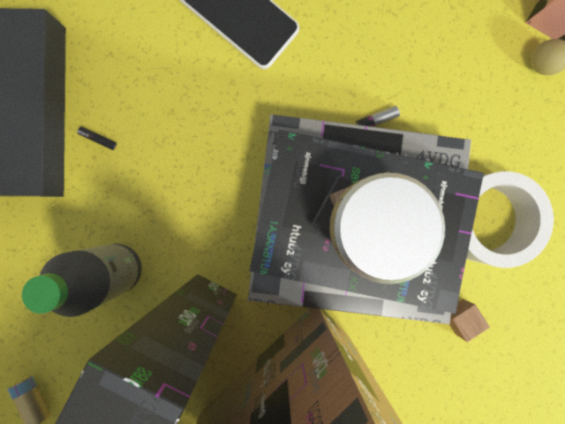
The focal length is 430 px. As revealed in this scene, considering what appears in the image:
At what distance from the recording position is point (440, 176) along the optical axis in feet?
1.331

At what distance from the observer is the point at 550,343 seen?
0.507 meters

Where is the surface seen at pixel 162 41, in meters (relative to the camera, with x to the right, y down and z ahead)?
(-0.140, -0.200, 0.500)

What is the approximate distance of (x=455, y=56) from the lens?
0.506 meters

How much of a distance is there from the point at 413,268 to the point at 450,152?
0.173m

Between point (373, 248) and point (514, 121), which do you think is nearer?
point (373, 248)

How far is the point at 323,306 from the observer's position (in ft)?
1.427

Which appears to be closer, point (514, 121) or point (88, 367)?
point (88, 367)

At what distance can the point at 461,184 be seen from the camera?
15.98 inches

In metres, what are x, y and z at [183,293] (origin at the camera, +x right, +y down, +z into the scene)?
(-0.091, 0.075, 0.391)

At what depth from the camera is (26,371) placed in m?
0.495

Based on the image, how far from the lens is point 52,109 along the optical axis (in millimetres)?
468

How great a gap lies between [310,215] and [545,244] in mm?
265

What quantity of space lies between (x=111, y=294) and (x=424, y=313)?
1.030 ft

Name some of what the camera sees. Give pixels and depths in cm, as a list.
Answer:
- cube (468, 321): 47.4 cm
- can (387, 228): 32.2 cm
- ball (549, 57): 47.3 cm
- bottle (82, 280): 36.7 cm

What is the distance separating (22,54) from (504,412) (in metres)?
0.675

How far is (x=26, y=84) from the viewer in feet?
1.474

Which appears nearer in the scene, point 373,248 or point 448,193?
point 373,248
